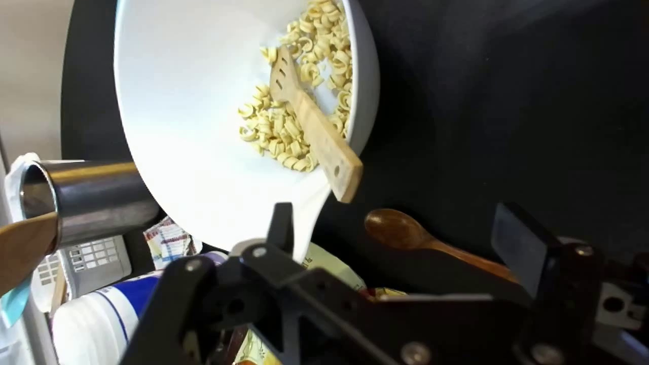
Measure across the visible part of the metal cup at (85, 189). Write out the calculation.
True span ≈ 12.7 cm
Edge pixels: (79, 161), (97, 239)
Span in pixels = √((97 − 79)² + (239 − 161)²) = 80 px
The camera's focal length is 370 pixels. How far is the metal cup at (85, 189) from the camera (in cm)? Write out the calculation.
Distance = focal length × true span / span in pixels = 370 × 12.7 / 80 = 58.7 cm
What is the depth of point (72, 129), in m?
0.83
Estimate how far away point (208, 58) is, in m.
0.42
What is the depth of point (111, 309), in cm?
41.1
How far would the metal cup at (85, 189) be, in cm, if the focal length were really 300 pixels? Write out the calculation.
Distance = focal length × true span / span in pixels = 300 × 12.7 / 80 = 47.6 cm
